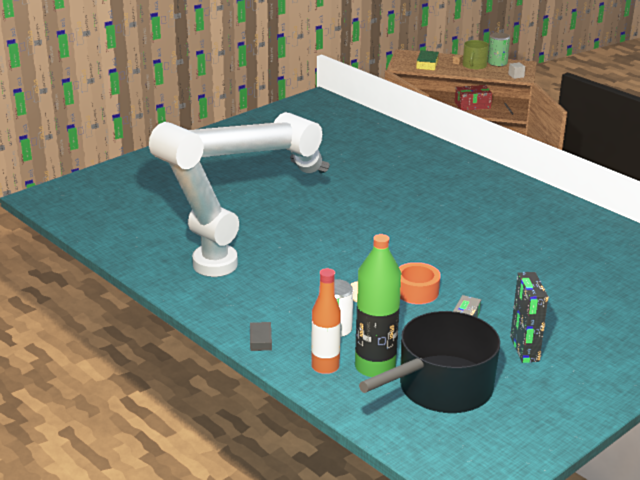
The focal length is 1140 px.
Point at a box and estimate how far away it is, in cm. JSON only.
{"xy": [528, 317], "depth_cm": 238.5}
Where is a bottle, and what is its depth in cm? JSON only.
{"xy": [326, 326], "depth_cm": 234.2}
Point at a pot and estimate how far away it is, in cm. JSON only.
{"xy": [449, 349], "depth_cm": 244.7}
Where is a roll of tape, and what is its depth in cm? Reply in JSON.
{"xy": [419, 283], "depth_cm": 262.3}
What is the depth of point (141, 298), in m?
2.65
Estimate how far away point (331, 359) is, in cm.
238.6
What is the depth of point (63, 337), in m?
4.05
